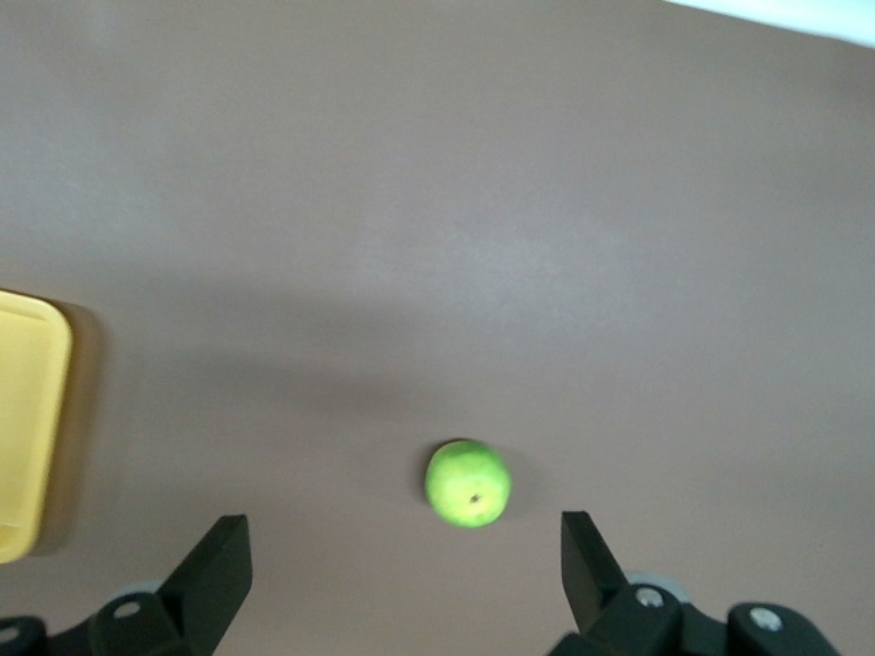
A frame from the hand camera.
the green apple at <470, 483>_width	80 millimetres.
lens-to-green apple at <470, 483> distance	469 millimetres.
